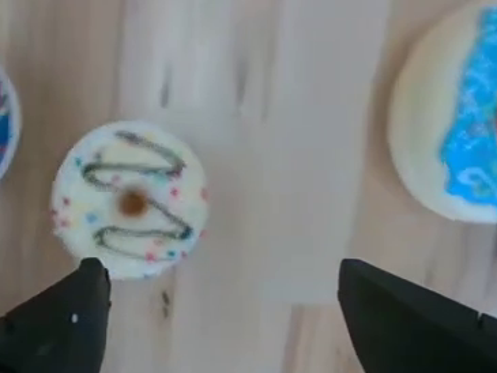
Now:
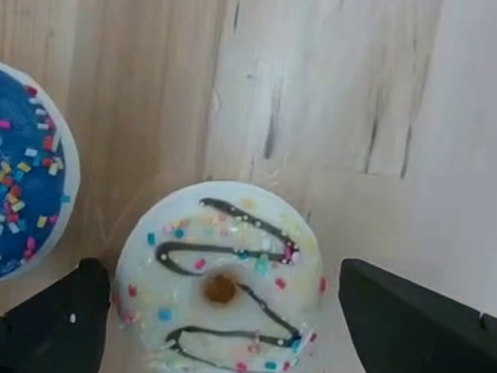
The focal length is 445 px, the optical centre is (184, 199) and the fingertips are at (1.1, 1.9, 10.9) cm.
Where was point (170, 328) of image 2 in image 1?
[96, 228]
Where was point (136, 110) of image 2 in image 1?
[62, 70]
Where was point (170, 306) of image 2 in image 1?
[95, 212]
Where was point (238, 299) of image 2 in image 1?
[144, 206]
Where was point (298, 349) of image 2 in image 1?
[191, 241]
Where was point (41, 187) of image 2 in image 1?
out of view
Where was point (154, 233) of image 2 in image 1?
[80, 157]
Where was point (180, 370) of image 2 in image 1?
[107, 260]
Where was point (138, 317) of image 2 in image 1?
[71, 221]
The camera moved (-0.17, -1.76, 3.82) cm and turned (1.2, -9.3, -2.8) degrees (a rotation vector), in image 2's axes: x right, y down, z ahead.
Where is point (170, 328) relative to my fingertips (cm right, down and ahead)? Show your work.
Same point in image 1: (96, 228)
Lens distortion: small
Without the rotation = (96, 228) rotated by (-1.2, 9.3, 2.8) degrees = (168, 234)
Parallax in y = 234 - 328 = -94 px
Pixels from centre = 234 - 199 = 35 px
Depth = (focal length · move down - pixels from centre · move ahead) / parallax = (445 · (-1.76) - 35 · 3.82) / (-94) = (-783.2 - 133.7) / (-94) = -916.9 / (-94) = 9.8 cm
Right of the camera = (x - centre x) · depth / focal length = (170 - 184) · 9.8 / 445 = -0.3 cm
Down from the camera = (y - centre y) · depth / focal length = (328 - 199) · 9.8 / 445 = 2.8 cm
From the fingertips = (right, down, depth) - fingertips = (-0.3, 2.8, 9.8) - (1.1, 1.9, 10.9) = (-1.4, 0.9, -1.1) cm
Between the fingers? yes
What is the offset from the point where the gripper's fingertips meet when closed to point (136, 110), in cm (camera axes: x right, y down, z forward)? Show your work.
Same point in image 1: (62, 70)
Lens distortion: small
Without the rotation = (62, 70) rotated by (-1.2, 9.3, 2.8) degrees = (143, 80)
Parallax in y = 80 - 110 = -30 px
Pixels from centre = 80 - 199 = -119 px
Depth = (focal length · move down - pixels from centre · move ahead) / parallax = (445 · (-1.76) - (-119) · 3.82) / (-30) = (-783.2 - (-454.58)) / (-30) = -328.62 / (-30) = 11.0 cm
Right of the camera = (x - centre x) · depth / focal length = (136 - 184) · 11.0 / 445 = -1.2 cm
Down from the camera = (y - centre y) · depth / focal length = (110 - 199) · 11.0 / 445 = -2.2 cm
From the fingertips = (right, down, depth) - fingertips = (-1.2, -2.2, 11.0) - (1.1, 1.9, 10.9) = (-2.3, -4.1, 0.1) cm
Between the fingers? no
